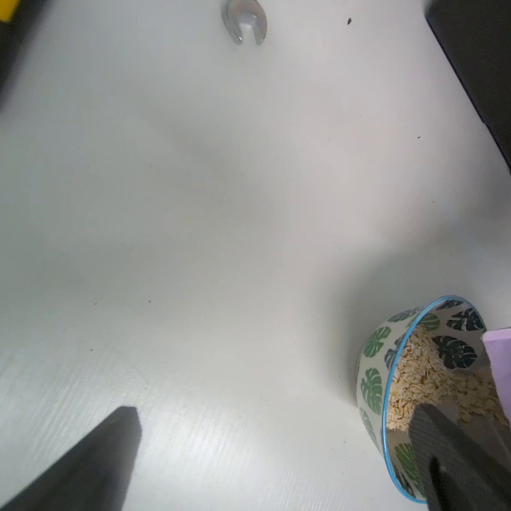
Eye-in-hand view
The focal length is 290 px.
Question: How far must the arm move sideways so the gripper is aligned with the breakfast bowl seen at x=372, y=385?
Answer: right by 6.1 centimetres

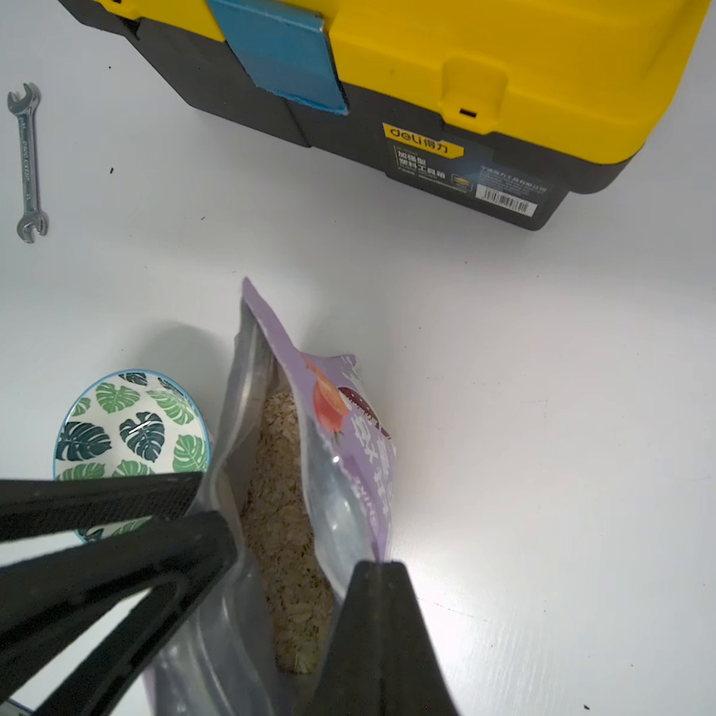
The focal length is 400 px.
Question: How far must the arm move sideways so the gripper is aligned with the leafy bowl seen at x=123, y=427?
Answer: left by 20.9 centimetres

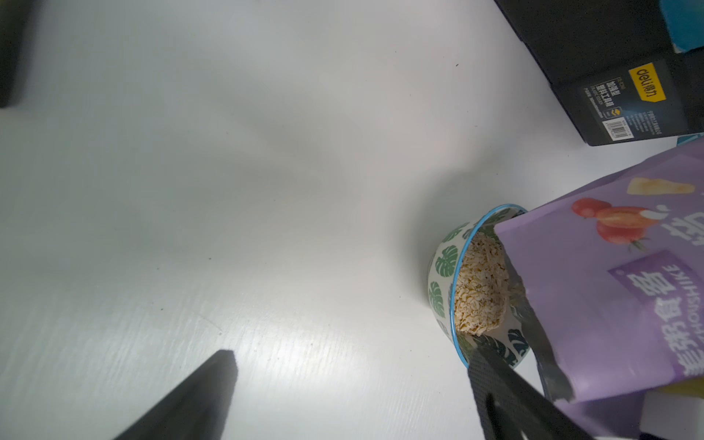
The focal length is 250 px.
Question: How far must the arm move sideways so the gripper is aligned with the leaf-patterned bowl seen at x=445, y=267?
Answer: right by 6.5 centimetres

